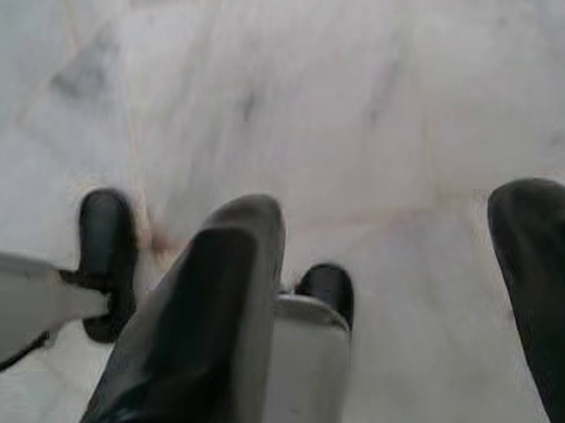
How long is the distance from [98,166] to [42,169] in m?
0.074

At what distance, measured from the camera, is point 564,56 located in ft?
1.973

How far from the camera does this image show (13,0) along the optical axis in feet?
2.178

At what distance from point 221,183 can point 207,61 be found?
156mm

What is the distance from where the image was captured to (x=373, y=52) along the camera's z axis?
0.623 metres

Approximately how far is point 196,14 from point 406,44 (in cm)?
26.8

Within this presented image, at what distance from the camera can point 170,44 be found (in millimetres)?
647

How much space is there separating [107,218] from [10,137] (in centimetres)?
17.8

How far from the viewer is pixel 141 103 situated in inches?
25.76

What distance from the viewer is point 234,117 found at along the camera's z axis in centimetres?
64.4

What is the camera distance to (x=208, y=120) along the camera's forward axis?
648 millimetres

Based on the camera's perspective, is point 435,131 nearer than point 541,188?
No

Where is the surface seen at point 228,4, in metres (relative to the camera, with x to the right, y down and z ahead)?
(-0.069, -0.264, 0.638)

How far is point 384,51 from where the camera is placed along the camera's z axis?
2.038ft

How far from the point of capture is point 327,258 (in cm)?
62.7

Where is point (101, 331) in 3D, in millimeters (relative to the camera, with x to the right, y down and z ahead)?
(-215, 142, 629)

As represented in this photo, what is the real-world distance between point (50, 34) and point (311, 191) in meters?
0.394

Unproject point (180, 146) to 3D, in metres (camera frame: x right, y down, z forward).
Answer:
(-0.130, -0.084, 0.653)

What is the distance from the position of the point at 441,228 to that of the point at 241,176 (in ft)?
0.837

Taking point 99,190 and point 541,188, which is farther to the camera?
point 99,190
